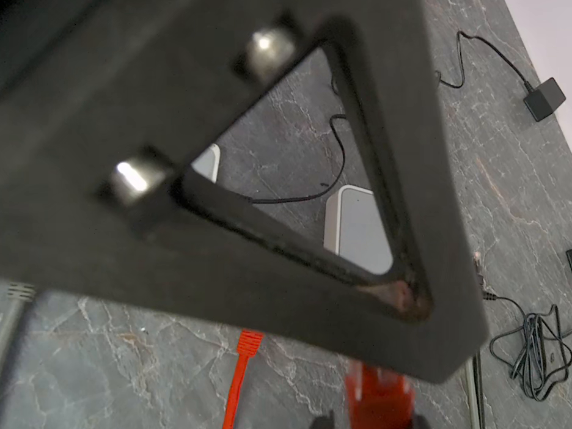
what's the gap in depth from the spot at pixel (72, 316) to the spot at pixel (502, 347)
A: 10.0 centimeters
B: 5.3 centimeters
C: 18.8 centimeters
D: 35.2 centimeters
A
what's the gap in depth from the spot at pixel (355, 358) to the spot at pixel (146, 389)
A: 18.2 centimeters
B: 187.0 centimeters
C: 86.0 centimeters
D: 39.6 centimeters
A
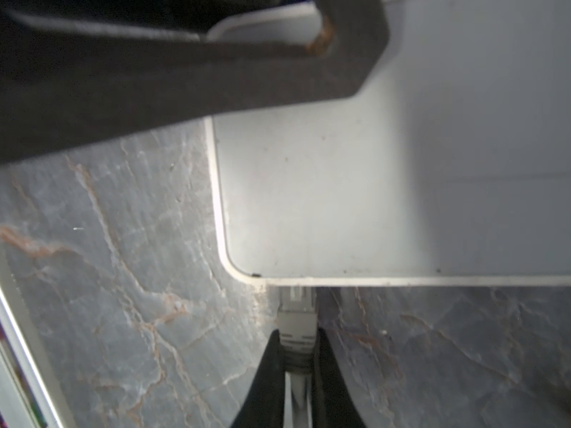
what's the gap in depth from the spot at pixel (436, 63) to the spot at pixel (165, 315)
A: 5.0 centimeters
B: 9.3 centimeters
C: 2.7 centimeters
D: 1.5 centimeters
A
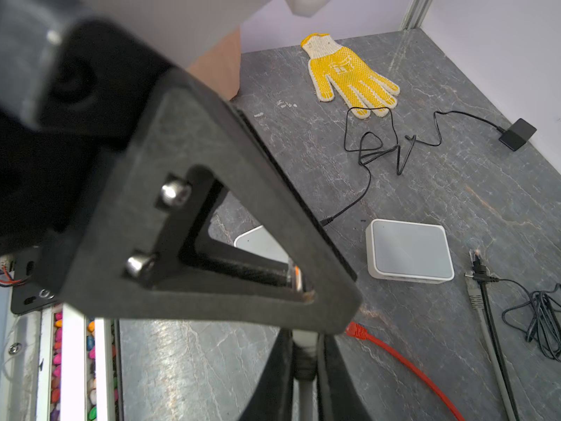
what's the gap in depth from the spot at pixel (295, 314) to the spot at pixel (471, 80)
A: 82.3 centimeters
B: 20.1 centimeters
C: 166.4 centimeters
D: 40.7 centimeters
D
